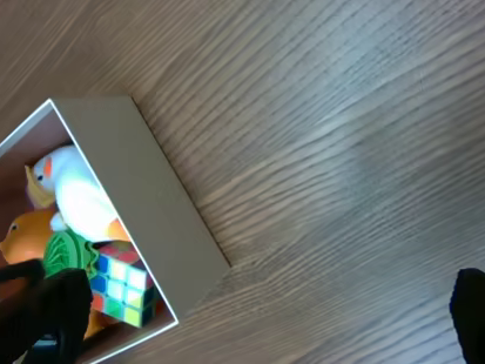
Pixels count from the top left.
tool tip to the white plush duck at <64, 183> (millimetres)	276
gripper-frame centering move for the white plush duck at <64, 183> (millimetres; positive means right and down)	[-169, 84]
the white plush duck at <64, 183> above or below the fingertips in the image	above
